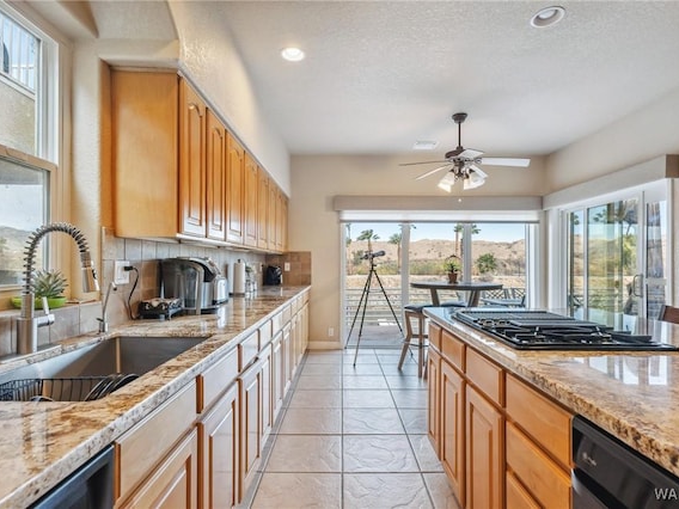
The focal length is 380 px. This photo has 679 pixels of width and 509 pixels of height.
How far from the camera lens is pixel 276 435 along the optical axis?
8.21ft

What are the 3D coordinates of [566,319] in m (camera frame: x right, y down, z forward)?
(1.02, 0.29, 1.70)

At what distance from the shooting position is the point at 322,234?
4910mm

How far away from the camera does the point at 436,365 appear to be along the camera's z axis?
2.10m

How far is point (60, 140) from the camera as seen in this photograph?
5.19 feet

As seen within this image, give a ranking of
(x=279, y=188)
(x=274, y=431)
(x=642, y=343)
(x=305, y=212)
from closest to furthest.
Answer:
(x=642, y=343)
(x=274, y=431)
(x=279, y=188)
(x=305, y=212)

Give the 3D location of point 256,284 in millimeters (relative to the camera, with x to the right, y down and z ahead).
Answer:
(-894, 327, 4059)

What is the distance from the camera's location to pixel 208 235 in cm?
202

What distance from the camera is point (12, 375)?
3.55 ft

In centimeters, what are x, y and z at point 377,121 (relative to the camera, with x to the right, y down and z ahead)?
(37, -131, 371)

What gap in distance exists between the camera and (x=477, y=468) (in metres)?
1.45

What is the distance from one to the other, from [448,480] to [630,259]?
9.95 ft

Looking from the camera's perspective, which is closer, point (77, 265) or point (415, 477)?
point (77, 265)

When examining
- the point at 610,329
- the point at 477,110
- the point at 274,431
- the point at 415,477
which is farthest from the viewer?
the point at 477,110

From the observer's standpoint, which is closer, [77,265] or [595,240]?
[77,265]

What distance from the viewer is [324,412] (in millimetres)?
2879

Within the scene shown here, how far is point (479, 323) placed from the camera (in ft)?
5.35

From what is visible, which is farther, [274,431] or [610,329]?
[274,431]

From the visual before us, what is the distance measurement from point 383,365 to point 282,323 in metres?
1.81

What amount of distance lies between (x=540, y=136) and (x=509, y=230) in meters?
1.32

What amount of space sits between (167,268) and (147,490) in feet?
4.67

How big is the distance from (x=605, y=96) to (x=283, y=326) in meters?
3.29

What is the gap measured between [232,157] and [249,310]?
99 centimetres
